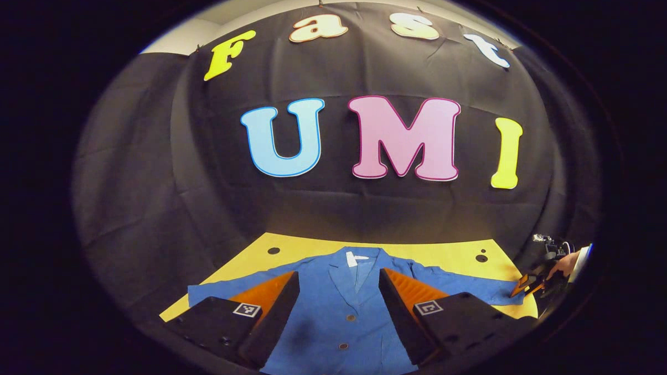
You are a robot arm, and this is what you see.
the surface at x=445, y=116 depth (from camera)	44.0 centimetres
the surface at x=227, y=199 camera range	77.0 centimetres
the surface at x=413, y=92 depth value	43.5 centimetres
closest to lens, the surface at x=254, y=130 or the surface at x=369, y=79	The surface at x=369, y=79
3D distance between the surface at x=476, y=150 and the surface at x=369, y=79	44.2 centimetres
